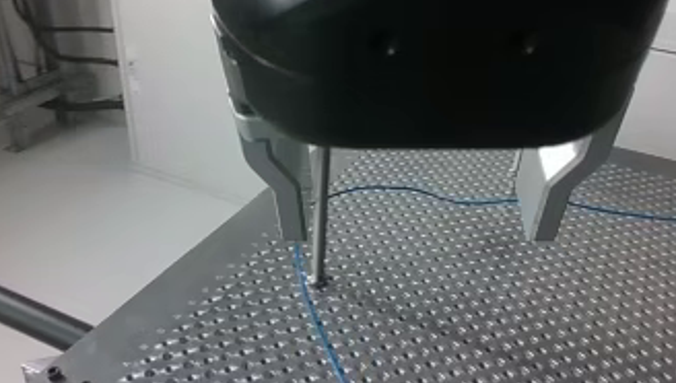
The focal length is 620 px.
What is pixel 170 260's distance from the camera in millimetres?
1694

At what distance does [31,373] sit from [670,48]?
120.4 centimetres

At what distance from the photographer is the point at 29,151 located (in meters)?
2.140

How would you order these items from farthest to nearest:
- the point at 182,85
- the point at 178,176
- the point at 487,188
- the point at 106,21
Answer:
the point at 106,21 → the point at 178,176 → the point at 182,85 → the point at 487,188

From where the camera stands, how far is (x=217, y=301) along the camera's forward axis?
561 mm

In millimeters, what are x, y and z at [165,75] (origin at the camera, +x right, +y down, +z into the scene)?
(-487, -331, 1815)

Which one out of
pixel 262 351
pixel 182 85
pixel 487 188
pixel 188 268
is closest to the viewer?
pixel 262 351

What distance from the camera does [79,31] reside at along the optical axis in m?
2.120

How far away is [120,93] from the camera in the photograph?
7.286 ft

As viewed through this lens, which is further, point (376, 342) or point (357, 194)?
point (357, 194)

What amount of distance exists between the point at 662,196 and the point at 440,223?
30.5 cm

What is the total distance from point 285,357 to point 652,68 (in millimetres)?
1044

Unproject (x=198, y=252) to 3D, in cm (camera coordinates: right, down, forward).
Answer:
(-13.6, 5.9, 62.0)

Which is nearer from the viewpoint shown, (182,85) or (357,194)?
(357,194)

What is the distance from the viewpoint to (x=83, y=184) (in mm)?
1982

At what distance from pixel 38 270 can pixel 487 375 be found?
1.443 meters

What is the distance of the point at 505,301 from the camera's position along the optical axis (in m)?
0.580

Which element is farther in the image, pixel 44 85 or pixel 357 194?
pixel 44 85

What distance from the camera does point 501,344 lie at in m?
0.533

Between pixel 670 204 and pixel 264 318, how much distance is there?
1.711 feet

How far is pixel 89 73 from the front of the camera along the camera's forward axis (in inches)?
86.75

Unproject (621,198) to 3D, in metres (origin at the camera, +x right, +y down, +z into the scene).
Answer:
(0.349, 0.009, 0.756)

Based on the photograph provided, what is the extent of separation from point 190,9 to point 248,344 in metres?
1.334
